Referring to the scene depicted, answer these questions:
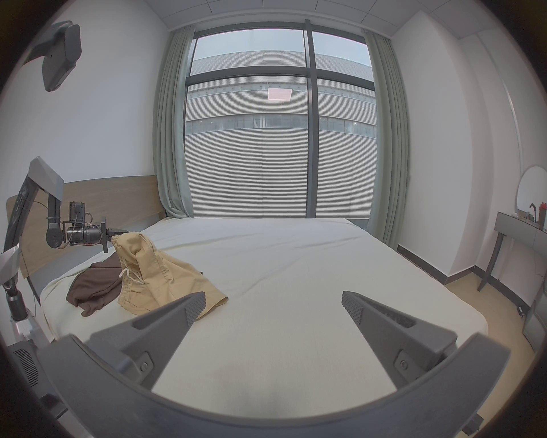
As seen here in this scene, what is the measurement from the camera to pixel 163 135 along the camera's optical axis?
1.16m

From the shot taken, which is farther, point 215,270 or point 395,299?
point 215,270

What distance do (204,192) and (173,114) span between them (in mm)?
920

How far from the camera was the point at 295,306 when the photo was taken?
1.428ft

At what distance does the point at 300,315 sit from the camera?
0.40m

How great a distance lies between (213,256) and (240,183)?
983 mm

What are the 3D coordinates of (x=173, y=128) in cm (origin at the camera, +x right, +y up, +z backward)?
(-101.4, 92.2, -117.8)

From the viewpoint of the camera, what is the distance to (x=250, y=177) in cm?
151.8

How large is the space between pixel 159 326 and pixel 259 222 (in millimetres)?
1292

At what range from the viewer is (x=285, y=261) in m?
0.70

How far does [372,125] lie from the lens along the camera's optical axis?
1289mm

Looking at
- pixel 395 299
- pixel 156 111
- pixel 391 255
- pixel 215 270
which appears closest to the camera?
pixel 395 299

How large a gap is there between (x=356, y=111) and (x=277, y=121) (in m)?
0.89

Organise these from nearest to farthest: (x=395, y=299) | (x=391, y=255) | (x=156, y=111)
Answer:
(x=395, y=299), (x=391, y=255), (x=156, y=111)

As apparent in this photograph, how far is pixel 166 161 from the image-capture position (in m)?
1.24

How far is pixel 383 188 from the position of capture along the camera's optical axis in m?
1.31

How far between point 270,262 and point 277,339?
15.25 inches

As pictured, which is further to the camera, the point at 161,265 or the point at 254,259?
the point at 254,259

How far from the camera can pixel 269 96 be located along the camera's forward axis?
1.30 m

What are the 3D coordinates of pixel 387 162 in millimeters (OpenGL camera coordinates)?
(1183, 591, -1244)

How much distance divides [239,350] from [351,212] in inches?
63.07

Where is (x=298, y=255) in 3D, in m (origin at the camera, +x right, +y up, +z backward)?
(0.133, -0.187, -0.763)

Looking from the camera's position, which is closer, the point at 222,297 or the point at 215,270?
the point at 222,297
